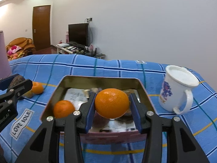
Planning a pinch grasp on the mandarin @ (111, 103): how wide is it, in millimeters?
Looks like 39 millimeters.
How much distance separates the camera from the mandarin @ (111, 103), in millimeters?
It's about 93 millimeters away.
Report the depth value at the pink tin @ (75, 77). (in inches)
The depth is 9.0 inches.
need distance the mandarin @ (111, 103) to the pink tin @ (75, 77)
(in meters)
Close to 0.167 meters.
